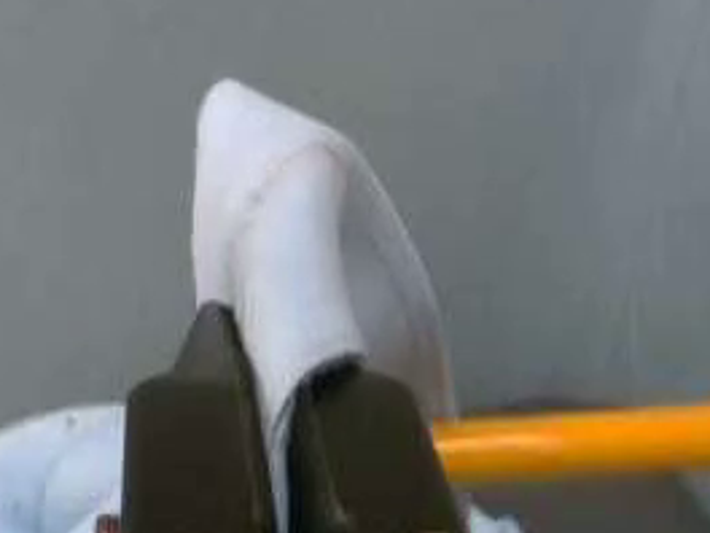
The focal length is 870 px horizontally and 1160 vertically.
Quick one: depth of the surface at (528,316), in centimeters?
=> Relative to the camera, the surface at (528,316) sits at a depth of 68.4cm.
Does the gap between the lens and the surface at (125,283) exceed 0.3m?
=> yes
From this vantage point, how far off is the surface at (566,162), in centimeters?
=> Along the camera's viewing axis, the surface at (566,162) is 64.0cm out.
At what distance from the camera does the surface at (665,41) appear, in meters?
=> The surface at (665,41) lies at roughly 0.616m from the camera.
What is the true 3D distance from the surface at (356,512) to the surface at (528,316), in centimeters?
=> The distance separating the surface at (356,512) and the surface at (528,316) is roughly 59.5cm.
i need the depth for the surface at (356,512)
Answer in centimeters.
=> The z-distance from the camera to the surface at (356,512) is 10.2cm.
